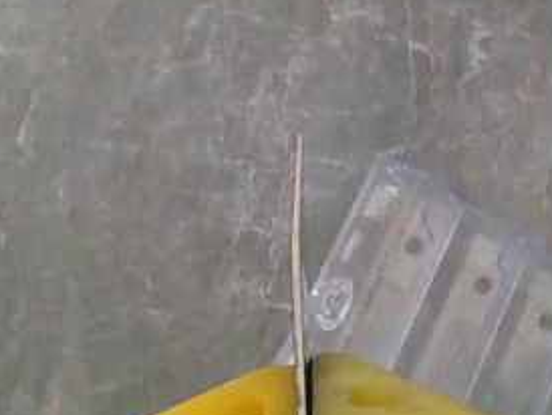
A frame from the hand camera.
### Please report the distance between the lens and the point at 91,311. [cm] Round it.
About 39 cm from the camera.

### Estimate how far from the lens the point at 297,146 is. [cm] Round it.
It's 37 cm away.

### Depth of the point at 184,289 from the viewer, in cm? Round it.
I'd say 38 cm.

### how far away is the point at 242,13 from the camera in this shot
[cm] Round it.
41 cm.

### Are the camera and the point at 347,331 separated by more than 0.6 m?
Nope

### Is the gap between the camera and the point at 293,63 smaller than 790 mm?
Yep

